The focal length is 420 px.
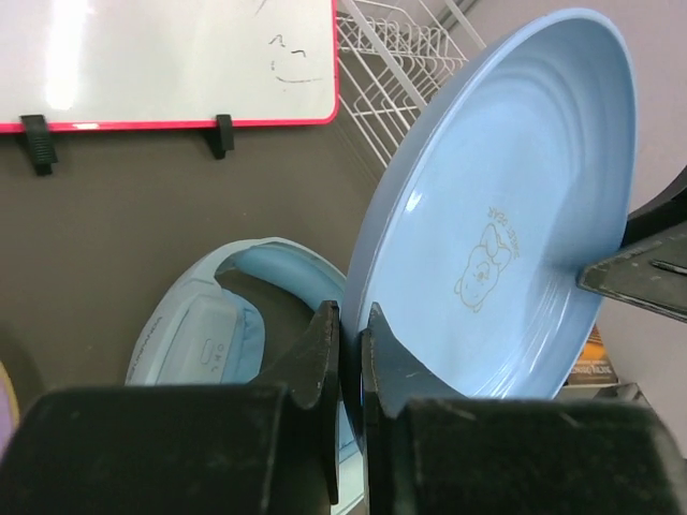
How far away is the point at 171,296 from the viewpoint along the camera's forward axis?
0.250 metres

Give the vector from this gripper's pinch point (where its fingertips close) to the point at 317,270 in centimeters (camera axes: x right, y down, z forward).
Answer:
(-2.7, -0.9, 20.1)

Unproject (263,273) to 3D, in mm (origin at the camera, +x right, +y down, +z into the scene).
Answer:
(-68, 12, 332)

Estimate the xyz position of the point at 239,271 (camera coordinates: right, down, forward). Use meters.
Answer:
(-0.090, 0.011, 0.345)

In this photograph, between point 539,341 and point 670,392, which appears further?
point 670,392

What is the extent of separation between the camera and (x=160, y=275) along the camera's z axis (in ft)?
1.013

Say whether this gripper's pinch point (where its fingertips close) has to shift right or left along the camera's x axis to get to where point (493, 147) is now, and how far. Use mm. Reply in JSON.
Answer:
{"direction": "right", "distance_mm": 56}

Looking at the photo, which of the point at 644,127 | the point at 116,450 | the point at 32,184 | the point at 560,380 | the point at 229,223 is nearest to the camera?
the point at 116,450

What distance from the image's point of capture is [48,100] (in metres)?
0.276

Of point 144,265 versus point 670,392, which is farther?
point 670,392

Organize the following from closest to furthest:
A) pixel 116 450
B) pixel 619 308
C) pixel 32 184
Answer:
pixel 116 450 → pixel 32 184 → pixel 619 308

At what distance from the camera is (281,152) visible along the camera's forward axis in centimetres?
44.3

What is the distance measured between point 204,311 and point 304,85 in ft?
0.993

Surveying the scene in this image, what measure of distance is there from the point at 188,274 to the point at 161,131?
0.166 meters

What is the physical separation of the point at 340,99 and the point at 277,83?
0.478 ft

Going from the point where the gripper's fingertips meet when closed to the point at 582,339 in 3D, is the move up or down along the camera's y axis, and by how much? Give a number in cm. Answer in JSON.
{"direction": "down", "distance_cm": 2.8}

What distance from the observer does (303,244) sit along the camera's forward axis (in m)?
0.405

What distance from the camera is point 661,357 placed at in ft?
2.121

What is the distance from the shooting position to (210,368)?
0.695 ft

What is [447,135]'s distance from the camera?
0.145m

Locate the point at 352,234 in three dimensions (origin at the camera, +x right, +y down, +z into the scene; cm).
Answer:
(0.4, -2.6, 45.1)

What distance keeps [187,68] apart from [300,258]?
182 millimetres

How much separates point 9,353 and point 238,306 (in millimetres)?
134

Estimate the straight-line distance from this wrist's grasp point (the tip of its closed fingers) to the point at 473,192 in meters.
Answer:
0.070

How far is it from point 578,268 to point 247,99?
313 mm

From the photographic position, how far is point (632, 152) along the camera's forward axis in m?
0.205
